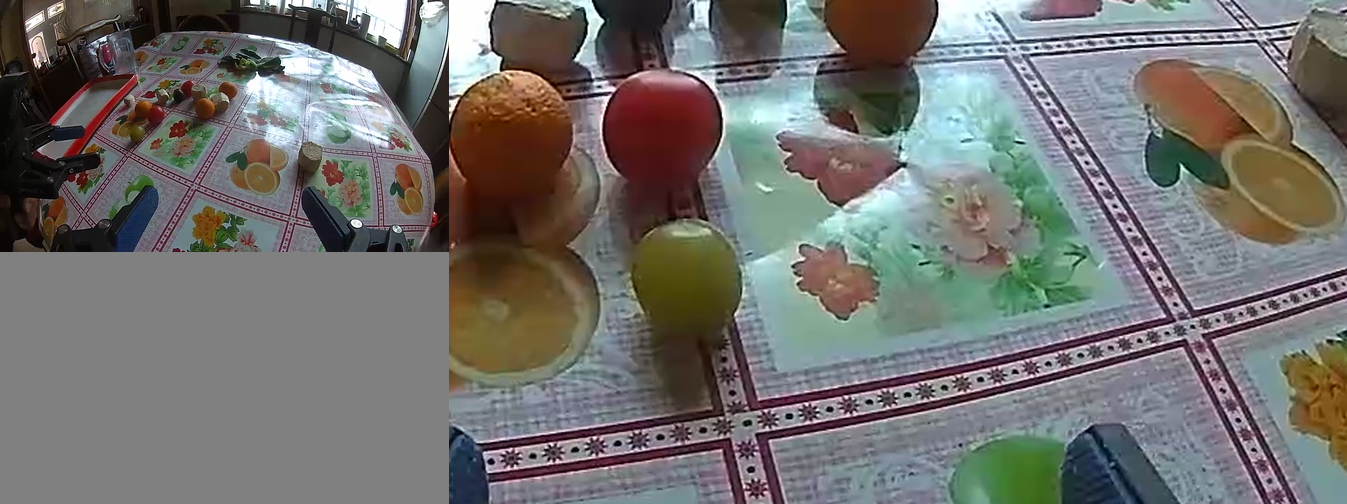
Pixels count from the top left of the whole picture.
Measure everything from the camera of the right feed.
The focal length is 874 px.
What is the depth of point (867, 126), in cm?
26.2
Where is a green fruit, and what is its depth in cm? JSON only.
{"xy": [684, 276], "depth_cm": 19.5}
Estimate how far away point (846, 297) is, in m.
0.216
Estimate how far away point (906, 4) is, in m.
0.267
